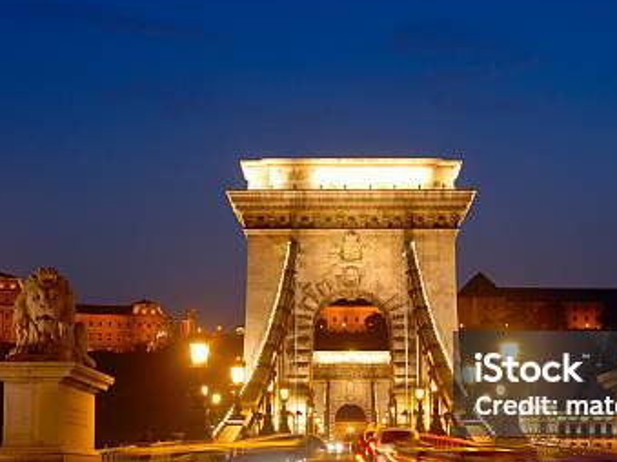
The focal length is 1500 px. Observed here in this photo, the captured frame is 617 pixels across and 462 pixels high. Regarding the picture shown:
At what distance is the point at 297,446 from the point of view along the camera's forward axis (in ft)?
214

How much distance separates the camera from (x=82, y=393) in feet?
101

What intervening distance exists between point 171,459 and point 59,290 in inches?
402

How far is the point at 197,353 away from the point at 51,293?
13182 millimetres

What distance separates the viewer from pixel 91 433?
3204cm

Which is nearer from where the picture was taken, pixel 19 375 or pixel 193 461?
pixel 19 375

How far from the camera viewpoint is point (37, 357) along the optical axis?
28.3m

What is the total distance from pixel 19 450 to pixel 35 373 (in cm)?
144

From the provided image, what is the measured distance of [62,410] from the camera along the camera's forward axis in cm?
2872

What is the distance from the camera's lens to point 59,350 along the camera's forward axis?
2866 centimetres

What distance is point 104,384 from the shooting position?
104ft

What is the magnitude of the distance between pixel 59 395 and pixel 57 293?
201cm

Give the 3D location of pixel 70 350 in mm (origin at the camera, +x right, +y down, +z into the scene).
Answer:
(-4622, 2314, 29142)

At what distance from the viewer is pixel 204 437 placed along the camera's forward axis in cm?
6094

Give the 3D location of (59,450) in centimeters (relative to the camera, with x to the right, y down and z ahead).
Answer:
(-469, 413, 2825)

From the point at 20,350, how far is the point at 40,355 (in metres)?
0.49

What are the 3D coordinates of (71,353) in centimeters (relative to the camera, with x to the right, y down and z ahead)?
(-461, 239, 2927)

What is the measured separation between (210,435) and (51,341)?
26.9 metres

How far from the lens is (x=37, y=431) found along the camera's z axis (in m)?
28.1
